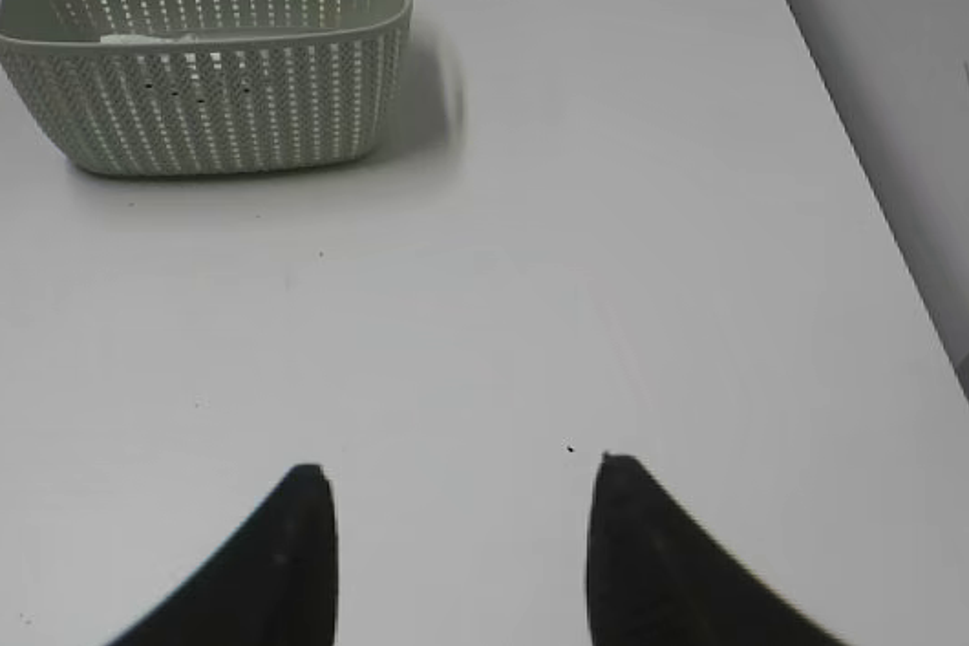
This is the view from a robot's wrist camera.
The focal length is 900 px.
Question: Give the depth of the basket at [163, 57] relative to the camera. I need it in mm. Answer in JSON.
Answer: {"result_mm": 412}

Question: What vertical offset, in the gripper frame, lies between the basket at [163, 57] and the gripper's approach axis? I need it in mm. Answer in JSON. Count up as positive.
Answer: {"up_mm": 22}

